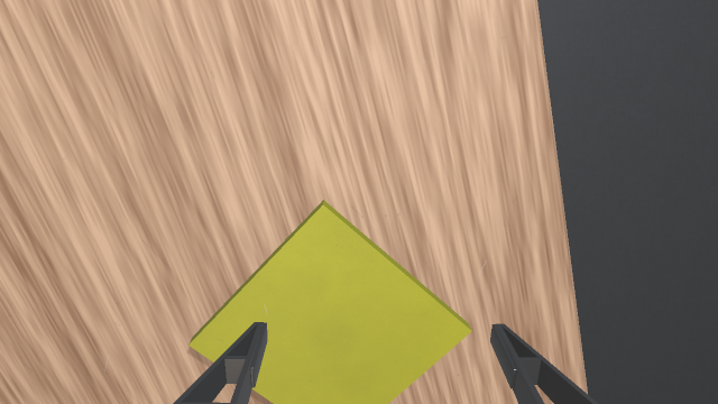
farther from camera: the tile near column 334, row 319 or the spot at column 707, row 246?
The spot at column 707, row 246.
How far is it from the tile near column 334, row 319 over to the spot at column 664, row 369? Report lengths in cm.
Approximately 128.9 cm.
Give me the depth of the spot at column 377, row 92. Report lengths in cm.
Approximately 22.3 cm.
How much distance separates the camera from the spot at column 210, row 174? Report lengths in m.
Approximately 0.233 m.
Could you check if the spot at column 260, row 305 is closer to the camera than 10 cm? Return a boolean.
False
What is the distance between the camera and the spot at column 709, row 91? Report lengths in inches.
Approximately 38.8 in.
